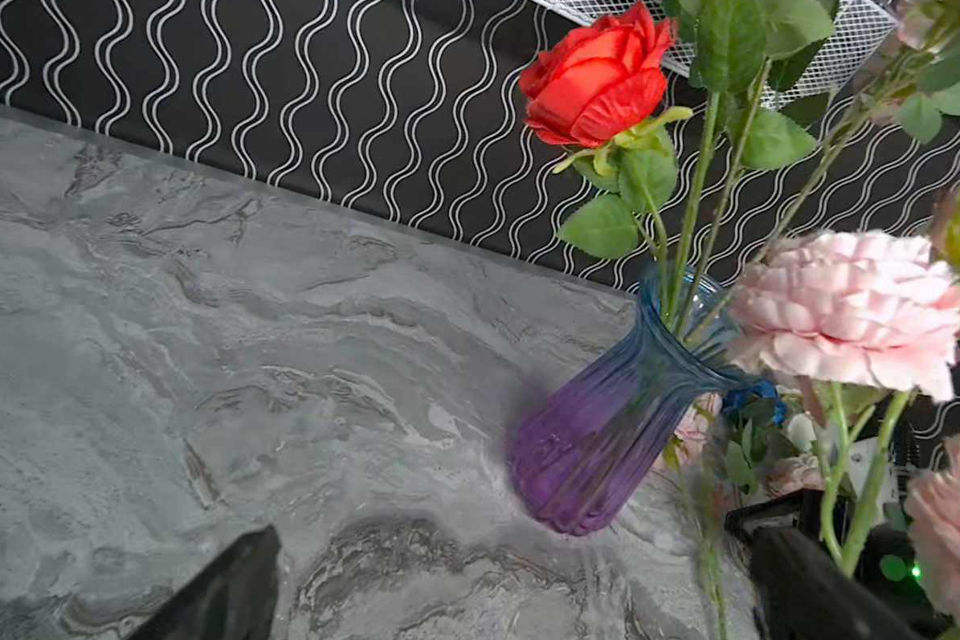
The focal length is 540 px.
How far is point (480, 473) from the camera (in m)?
0.467
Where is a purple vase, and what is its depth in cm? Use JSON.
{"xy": [590, 441], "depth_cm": 41.8}
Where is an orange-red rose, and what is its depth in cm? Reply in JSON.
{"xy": [595, 83], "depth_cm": 25.7}
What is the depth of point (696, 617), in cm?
46.2
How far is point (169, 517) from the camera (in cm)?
34.5
